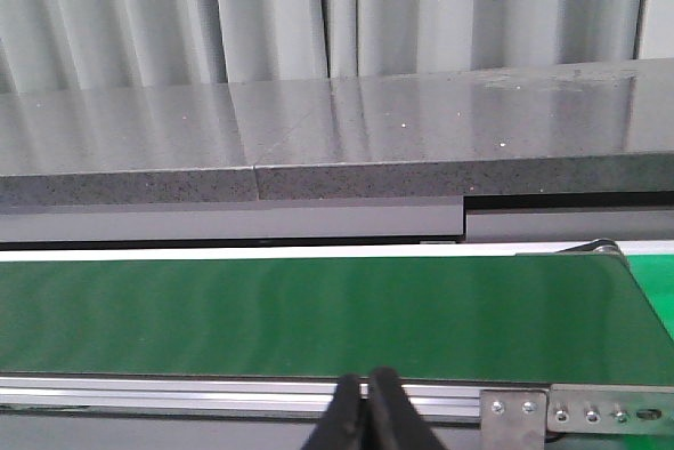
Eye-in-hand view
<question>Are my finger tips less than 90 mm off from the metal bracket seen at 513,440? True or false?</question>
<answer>False</answer>
